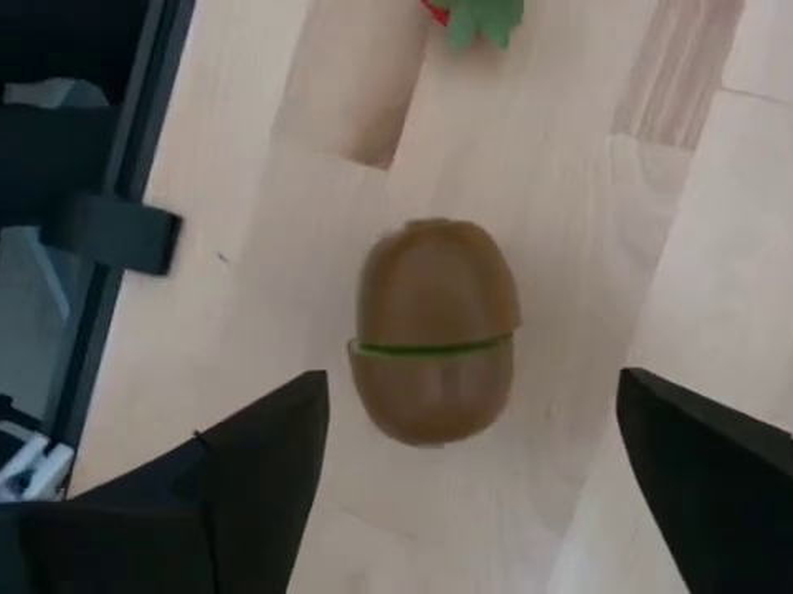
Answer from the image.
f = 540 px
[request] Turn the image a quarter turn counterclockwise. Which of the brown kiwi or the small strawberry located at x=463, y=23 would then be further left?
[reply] the small strawberry
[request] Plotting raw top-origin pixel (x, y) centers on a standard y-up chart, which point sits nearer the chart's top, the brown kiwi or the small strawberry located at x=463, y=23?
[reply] the brown kiwi
